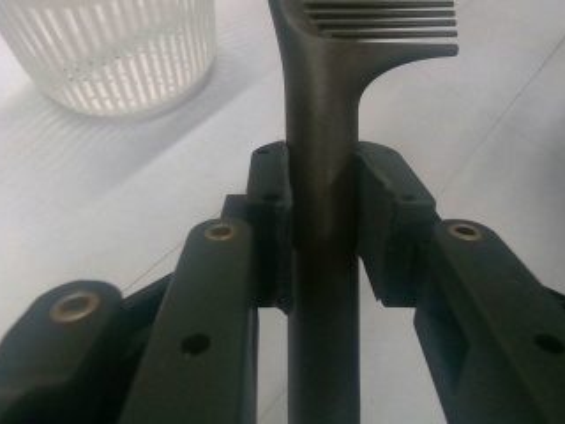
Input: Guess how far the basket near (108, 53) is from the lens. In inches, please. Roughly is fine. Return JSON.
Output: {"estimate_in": 8}
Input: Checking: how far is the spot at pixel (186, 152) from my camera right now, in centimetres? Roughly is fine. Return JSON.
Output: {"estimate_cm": 25}
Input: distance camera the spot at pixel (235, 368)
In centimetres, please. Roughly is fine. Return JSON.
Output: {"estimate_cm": 5}
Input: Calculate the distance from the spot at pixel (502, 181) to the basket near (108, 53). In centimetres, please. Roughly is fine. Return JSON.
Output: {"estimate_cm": 26}
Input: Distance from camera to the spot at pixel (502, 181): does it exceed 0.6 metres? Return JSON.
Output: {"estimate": false}
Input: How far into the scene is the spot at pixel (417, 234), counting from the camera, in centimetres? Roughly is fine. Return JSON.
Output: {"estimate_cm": 8}
